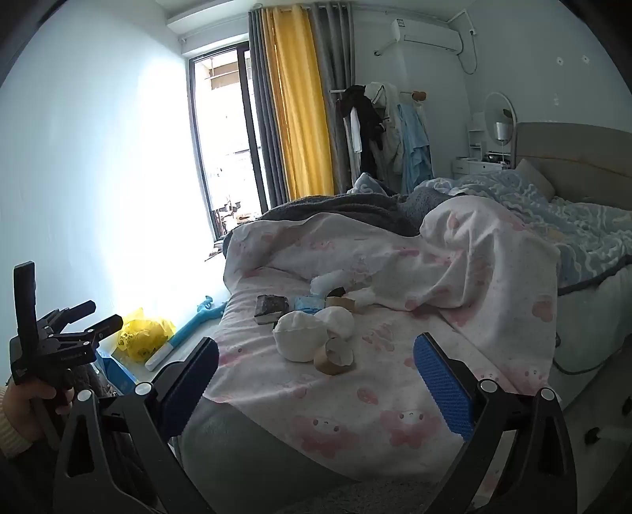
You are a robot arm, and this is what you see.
- depth check: point x=434, y=327 vs point x=156, y=152, which is farther
= point x=156, y=152
- Find the depth of point x=211, y=214. (in cm)
= 246.1
- Identify whichever of point x=123, y=269 and point x=132, y=341 lies farther from the camera.
= point x=123, y=269
- How far is point x=434, y=327 away from point x=187, y=284, in cm?
= 186.0
- Out of point x=187, y=284 and point x=448, y=253, which one is the farther away?
= point x=187, y=284
- Judging from the image, how far is point x=448, y=253 from point x=211, y=214, in cm?
= 255.3
- How far apart are point x=156, y=152 and point x=123, y=269 in real space, point to point, in cm?
= 97.9
